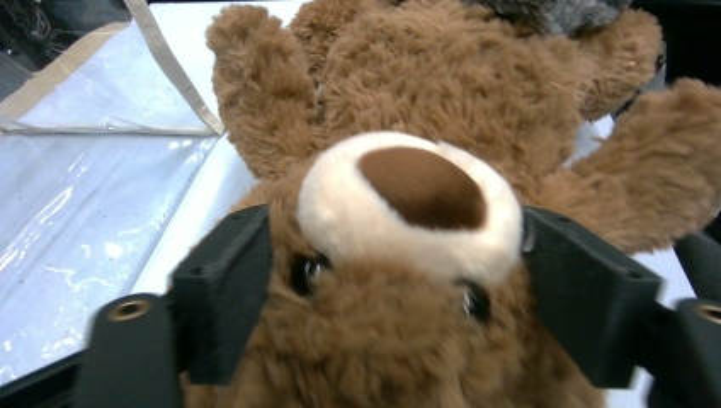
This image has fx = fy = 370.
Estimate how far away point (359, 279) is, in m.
0.088
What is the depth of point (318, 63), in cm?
18.9
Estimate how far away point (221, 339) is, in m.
0.067
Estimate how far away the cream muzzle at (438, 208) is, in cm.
9.5
